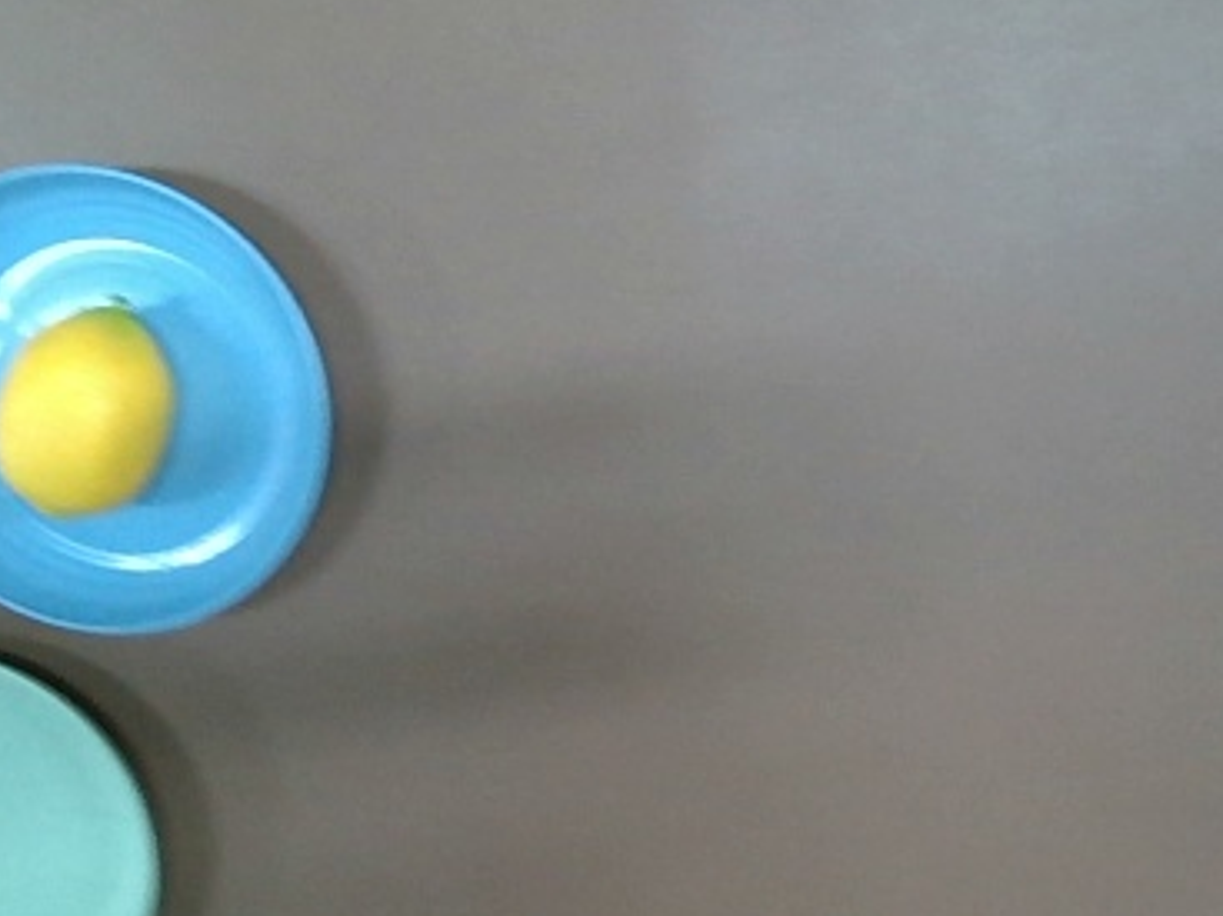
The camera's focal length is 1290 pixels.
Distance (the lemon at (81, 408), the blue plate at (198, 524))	8 cm
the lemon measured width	8 cm
